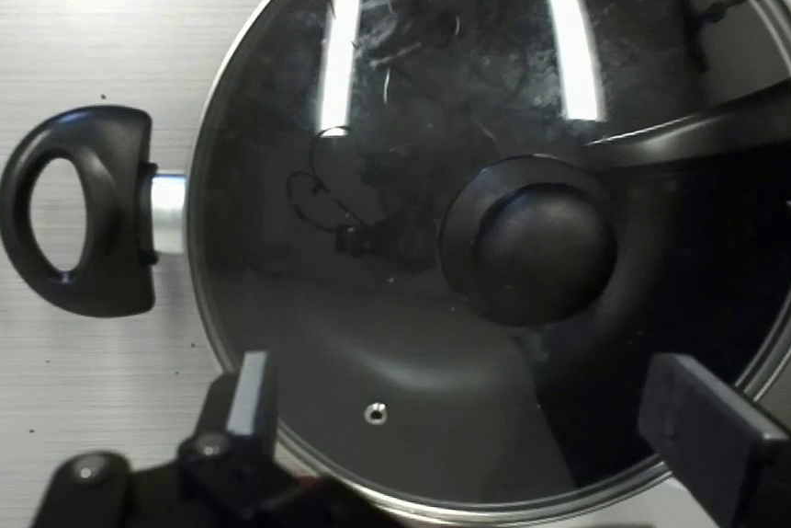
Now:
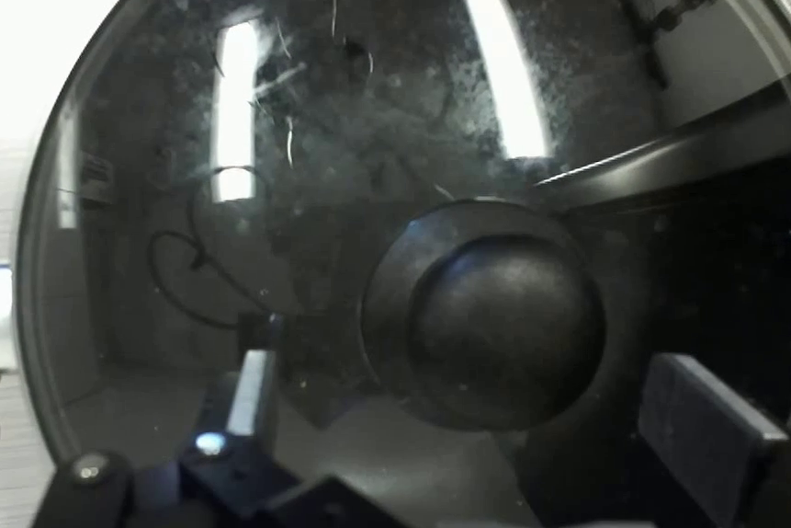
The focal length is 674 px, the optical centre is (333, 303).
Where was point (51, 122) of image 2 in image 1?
[226, 70]
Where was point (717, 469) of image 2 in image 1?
on the gripper
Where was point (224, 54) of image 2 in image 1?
[358, 31]
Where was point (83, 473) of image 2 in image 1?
on the gripper
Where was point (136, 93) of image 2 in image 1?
[288, 55]
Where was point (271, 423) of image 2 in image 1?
on the gripper
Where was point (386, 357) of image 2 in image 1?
[453, 268]
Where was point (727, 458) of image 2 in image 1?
on the gripper
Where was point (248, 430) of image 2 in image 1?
on the gripper
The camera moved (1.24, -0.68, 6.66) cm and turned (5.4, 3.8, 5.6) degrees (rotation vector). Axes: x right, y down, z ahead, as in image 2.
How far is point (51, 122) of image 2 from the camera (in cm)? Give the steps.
In image 1: (226, 70)
Lens distortion: small
With the camera's turn undone = (226, 70) rotated by (-5.4, -3.8, -5.6) degrees = (164, 150)
Parallax in x = 164 − 51 = 113 px
Pixels from centre = 164 − 333 = -169 px
Depth = (focal length × move right − pixels from centre × move ahead) / parallax = (674 × 1.24 − (-169) × 6.66) / 113 = (835.76 − (-1125.54)) / 113 = 1961.3 / 113 = 17.4 cm
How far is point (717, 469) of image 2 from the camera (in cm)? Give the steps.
In image 1: it moves with the camera, so can't triangulate
Estimated depth ≈ 13.2 cm
